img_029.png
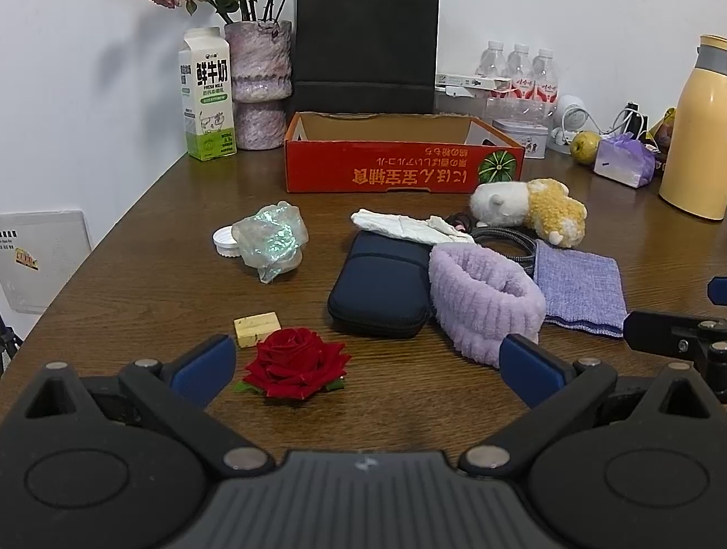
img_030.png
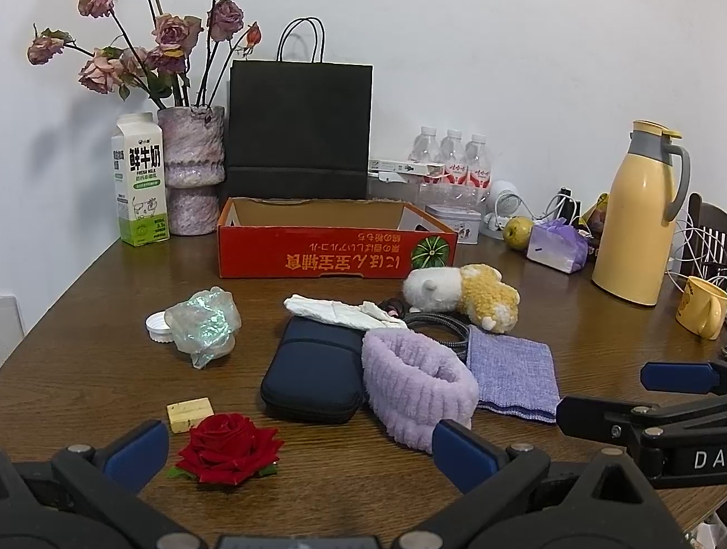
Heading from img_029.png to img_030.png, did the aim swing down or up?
Up.
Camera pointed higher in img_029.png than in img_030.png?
No.
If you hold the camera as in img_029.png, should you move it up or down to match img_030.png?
Up.
